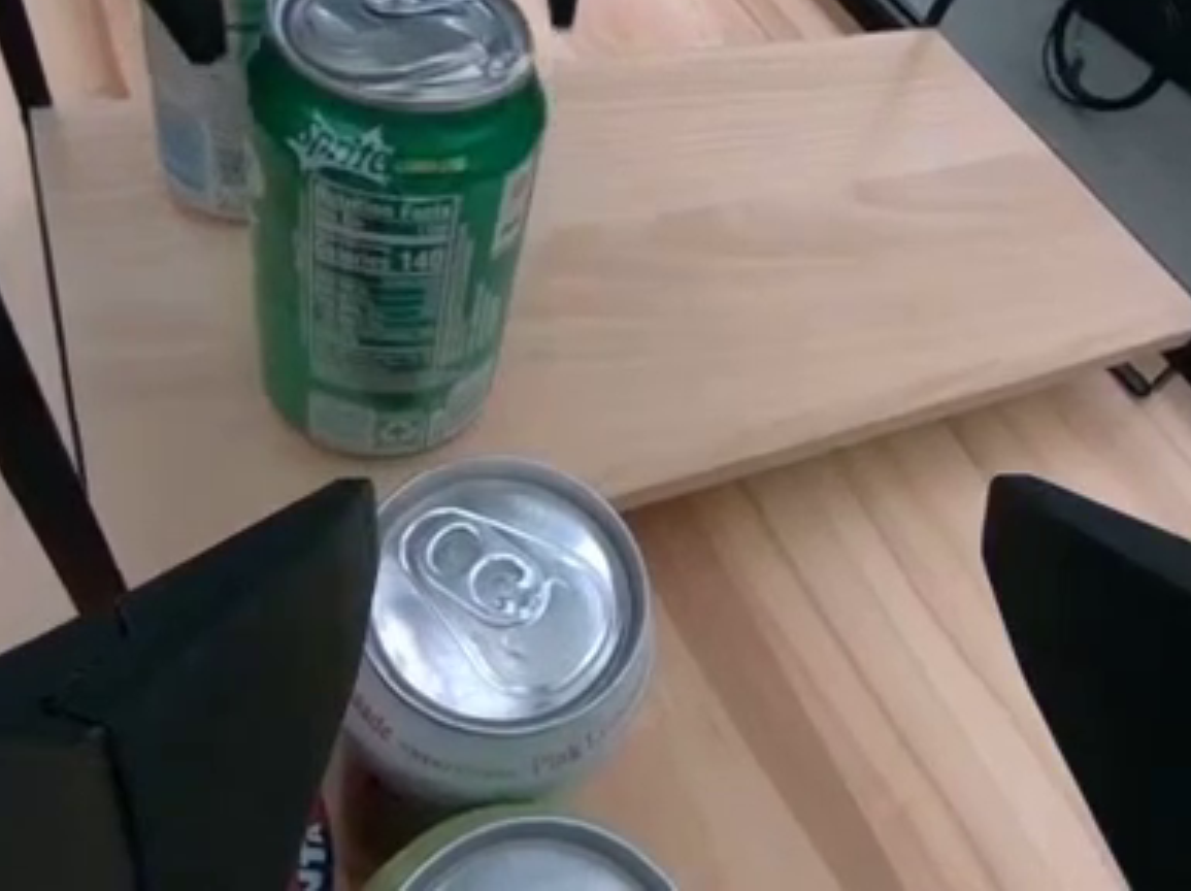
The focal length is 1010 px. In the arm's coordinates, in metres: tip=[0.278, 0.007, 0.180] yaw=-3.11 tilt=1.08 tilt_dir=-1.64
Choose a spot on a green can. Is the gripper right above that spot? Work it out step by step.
Green can: at (397, 97)
Spot straight below the gripper: (564, 776)
Gap right in the image ≈ -0.046 m
Gap up in the image ≈ 0.104 m
Image right, in the arm's axes = (cos(yaw), sin(yaw)) = (cos(-3.11), sin(-3.11)) = (-1.000, -0.032)
Image up, in the arm's axes = (-sin(yaw), cos(yaw)) = (0.032, -1.000)
Move = gap right * image right + gap up * image up = -0.046 * (-1.000, -0.032) + 0.104 * (0.032, -1.000) = (0.049, -0.103) m
Target = tip + move = (0.278, 0.007) + (0.049, -0.103) = (0.327, -0.096) m
Distance to move = sqrt(0.049^2 + (-0.103)^2) = 0.114 m
Lined up (within 0.02 m)? 0.114 >= 0.02, so no
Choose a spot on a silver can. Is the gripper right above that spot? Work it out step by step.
Silver can: at (205, 103)
Spot straight below the gripper: (564, 776)
Gap right in the image ≈ -0.108 m
Gap up in the image ≈ 0.184 m
Image right, in the arm's axes = (cos(yaw), sin(yaw)) = (cos(-3.11), sin(-3.11)) = (-1.000, -0.032)
Image up, in the arm's axes = (-sin(yaw), cos(yaw)) = (0.032, -1.000)
Move = gap right * image right + gap up * image up = -0.108 * (-1.000, -0.032) + 0.184 * (0.032, -1.000) = (0.114, -0.181) m
Target = tip + move = (0.278, 0.007) + (0.114, -0.181) = (0.392, -0.174) m
Distance to move = sqrt(0.114^2 + (-0.181)^2) = 0.214 m
Lined up (within 0.02 m)? 0.214 >= 0.02, so no
